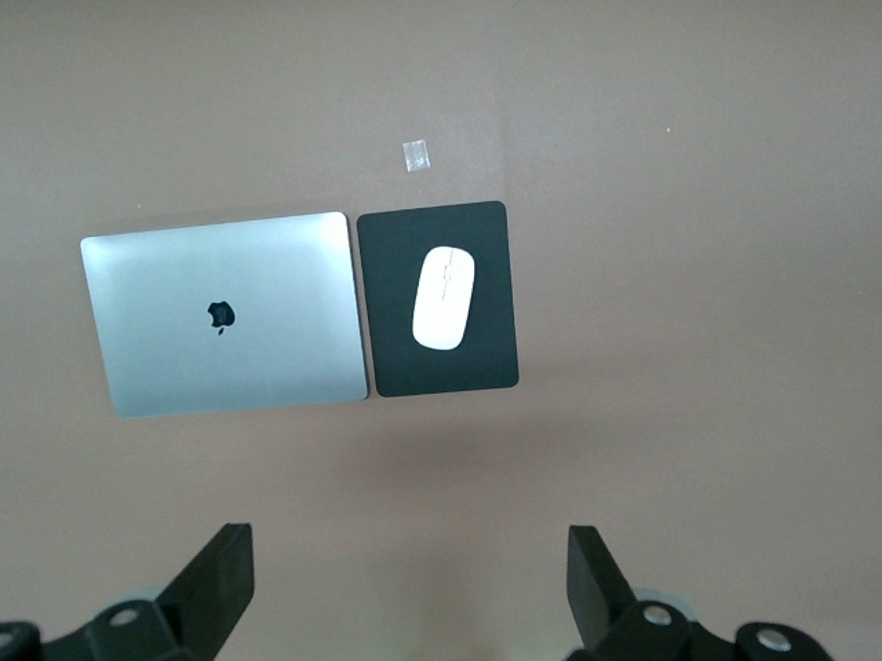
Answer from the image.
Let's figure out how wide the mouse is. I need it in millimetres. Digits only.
60

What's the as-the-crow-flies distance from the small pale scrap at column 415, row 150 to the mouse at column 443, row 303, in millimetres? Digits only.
165

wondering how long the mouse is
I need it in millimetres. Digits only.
114

